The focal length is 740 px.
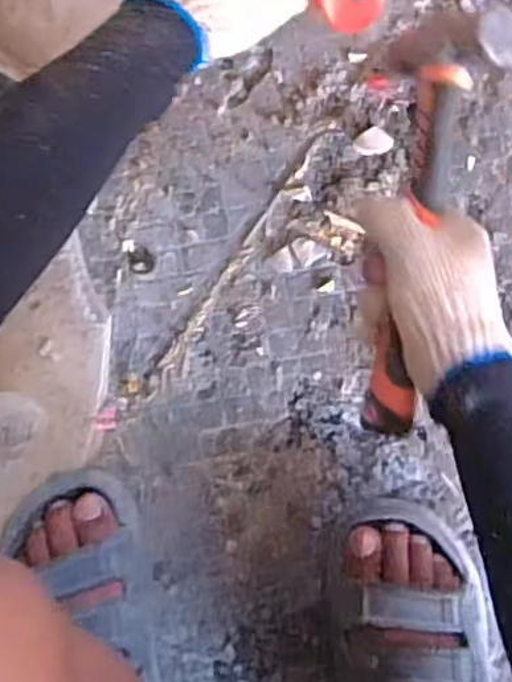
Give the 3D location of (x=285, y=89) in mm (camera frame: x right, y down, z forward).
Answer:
(24, -212, 594)

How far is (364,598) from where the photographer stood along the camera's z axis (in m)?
0.601

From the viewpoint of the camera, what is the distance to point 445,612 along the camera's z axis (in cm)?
58.6

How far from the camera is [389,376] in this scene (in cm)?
48.9

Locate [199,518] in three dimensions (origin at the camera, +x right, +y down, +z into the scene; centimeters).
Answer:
(-4.3, 13.3, 63.7)

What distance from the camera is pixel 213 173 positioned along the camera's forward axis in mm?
610

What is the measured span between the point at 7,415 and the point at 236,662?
0.259 metres

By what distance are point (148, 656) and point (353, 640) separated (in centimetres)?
15.4

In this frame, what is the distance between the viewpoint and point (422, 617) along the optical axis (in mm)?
589

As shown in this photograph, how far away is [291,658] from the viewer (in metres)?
0.627

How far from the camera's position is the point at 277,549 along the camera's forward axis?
634 millimetres

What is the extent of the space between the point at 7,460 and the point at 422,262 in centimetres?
38.3

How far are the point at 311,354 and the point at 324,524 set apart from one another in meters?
0.131

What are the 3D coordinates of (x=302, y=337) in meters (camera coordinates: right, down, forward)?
(0.039, -0.007, 0.620)

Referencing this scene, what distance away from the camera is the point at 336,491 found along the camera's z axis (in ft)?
2.059

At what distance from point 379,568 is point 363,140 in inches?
12.97

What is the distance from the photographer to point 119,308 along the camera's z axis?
627 millimetres

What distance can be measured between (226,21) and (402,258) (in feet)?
0.609
